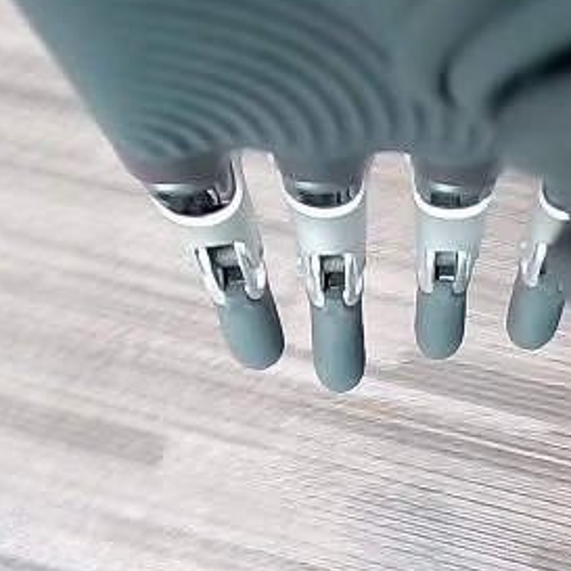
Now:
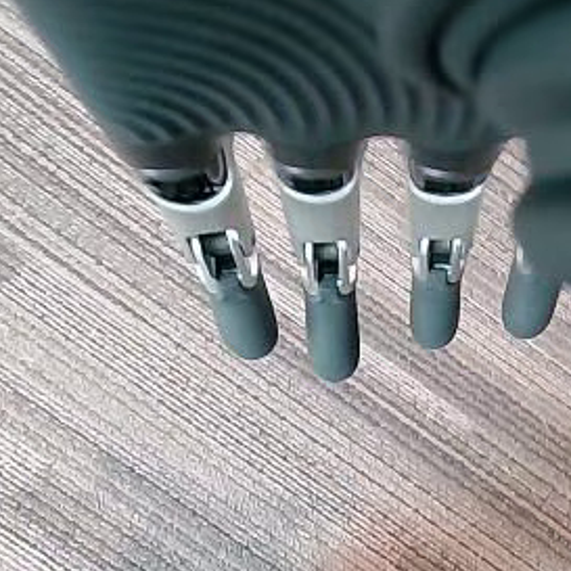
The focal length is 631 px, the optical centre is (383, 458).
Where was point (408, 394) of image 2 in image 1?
[494, 420]
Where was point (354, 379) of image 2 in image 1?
[445, 426]
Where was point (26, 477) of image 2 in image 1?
out of view
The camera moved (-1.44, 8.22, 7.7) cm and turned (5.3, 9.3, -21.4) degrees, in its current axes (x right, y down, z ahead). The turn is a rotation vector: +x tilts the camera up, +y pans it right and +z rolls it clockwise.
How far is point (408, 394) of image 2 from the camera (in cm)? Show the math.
Match in image 1: (494, 420)
Lens distortion: small
Without the rotation = (494, 420) rotated by (-5.3, -9.3, 21.4) degrees = (388, 501)
Parallax in y = 501 − 394 = 107 px
Pixels from centre = 501 − 458 = 43 px
Depth = (focal length × move down − pixels from centre × move ahead) ÷ parallax = (631 × 8.22 − 43 × 7.7) ÷ 107 = (5186.82 − 331.1) ÷ 107 = 4855.72 ÷ 107 = 45.4 cm
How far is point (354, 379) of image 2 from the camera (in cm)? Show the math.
Match in image 1: (445, 426)
Lens distortion: small
Without the rotation = (445, 426) rotated by (-5.3, -9.3, 21.4) degrees = (341, 489)
Parallax in y = 489 − 379 = 110 px
Pixels from centre = 489 − 458 = 31 px
Depth = (focal length × move down − pixels from centre × move ahead) ÷ parallax = (631 × 8.22 − 31 × 7.7) ÷ 110 = (5186.82 − 238.7) ÷ 110 = 4948.12 ÷ 110 = 45.0 cm
